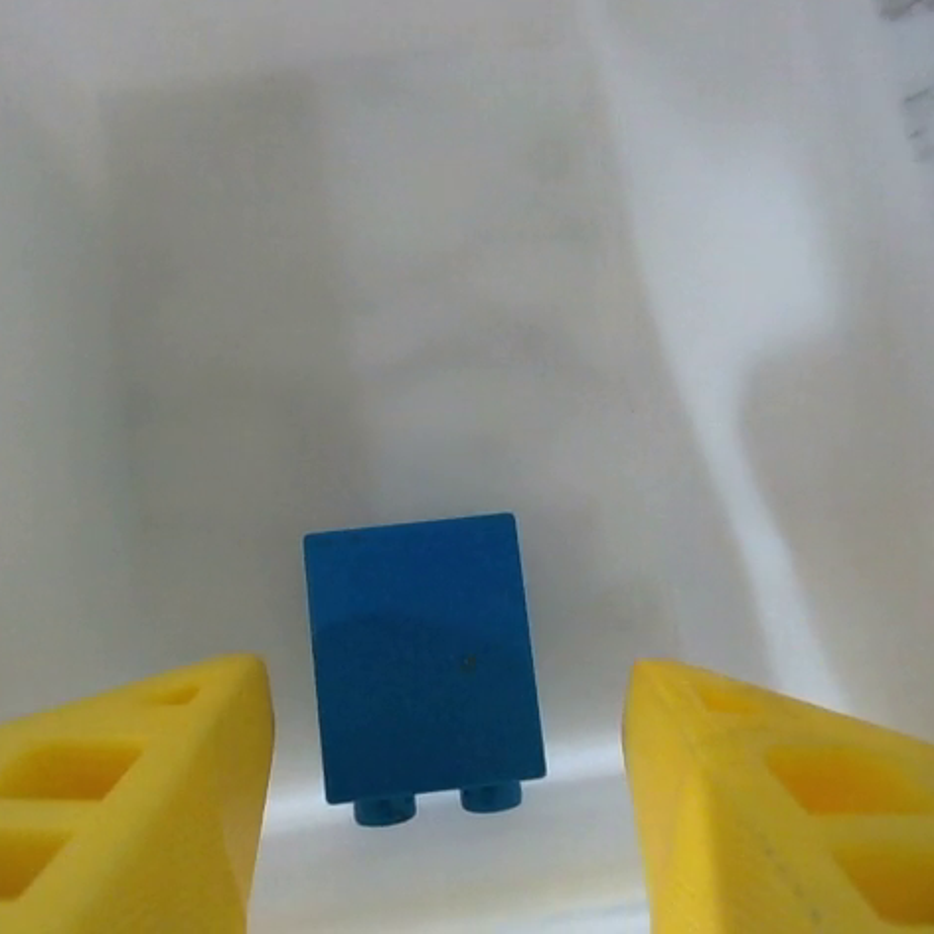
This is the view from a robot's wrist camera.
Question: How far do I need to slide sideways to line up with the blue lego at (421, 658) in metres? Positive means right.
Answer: -0.004

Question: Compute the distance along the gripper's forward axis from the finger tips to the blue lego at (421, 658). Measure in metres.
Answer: 0.015

